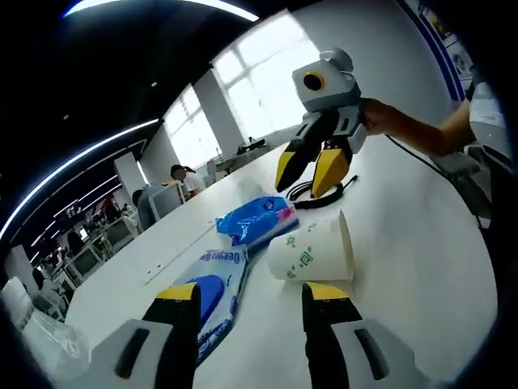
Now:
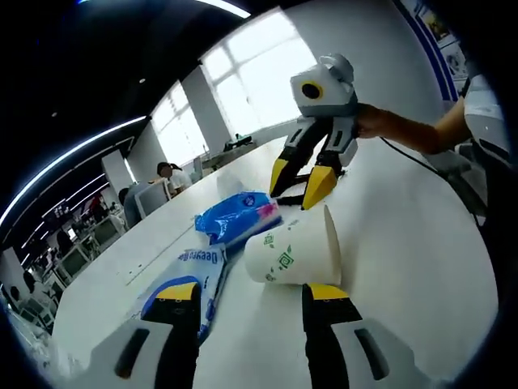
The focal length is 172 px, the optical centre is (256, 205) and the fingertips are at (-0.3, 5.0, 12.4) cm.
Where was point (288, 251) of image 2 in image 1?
[308, 250]
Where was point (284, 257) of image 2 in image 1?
[305, 255]
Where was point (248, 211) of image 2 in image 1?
[268, 214]
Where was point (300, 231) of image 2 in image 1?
[318, 233]
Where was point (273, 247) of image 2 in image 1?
[294, 247]
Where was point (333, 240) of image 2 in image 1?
[347, 240]
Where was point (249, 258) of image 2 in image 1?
[272, 257]
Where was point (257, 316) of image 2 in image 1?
[277, 312]
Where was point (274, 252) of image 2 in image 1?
[296, 251]
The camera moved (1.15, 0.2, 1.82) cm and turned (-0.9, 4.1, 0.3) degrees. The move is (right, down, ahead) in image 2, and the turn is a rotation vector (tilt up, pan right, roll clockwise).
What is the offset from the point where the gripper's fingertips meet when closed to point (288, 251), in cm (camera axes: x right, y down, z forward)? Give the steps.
In image 1: (308, 250)
Lens distortion: small
Corrected for the turn = (308, 250) rotated by (0.9, -4.1, -0.3) degrees = (295, 246)
Parallax in x = 295 - 288 = 7 px, too small to triangulate
Depth by eye ≈ 13.3 cm
Right of the camera ≈ 2.6 cm
Down from the camera ≈ 3.7 cm
From the fingertips = (right, down, depth) - fingertips = (2.6, 3.7, 13.3) - (-0.3, 5.0, 12.4) = (2.9, -1.3, 0.9) cm
Between the fingers? maybe
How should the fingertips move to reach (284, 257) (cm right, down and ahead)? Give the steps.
In image 1: (305, 255)
Lens distortion: small
Corrected for the turn = (305, 255) rotated by (0.9, -4.1, -0.3) degrees = (292, 251)
Parallax in x = 292 - 284 = 8 px, too small to triangulate
Depth by eye ≈ 13.5 cm
Right of the camera ≈ 2.3 cm
Down from the camera ≈ 4.3 cm
From the fingertips = (right, down, depth) - fingertips = (2.3, 4.3, 13.5) - (-0.3, 5.0, 12.4) = (2.6, -0.7, 1.1) cm
Between the fingers? maybe
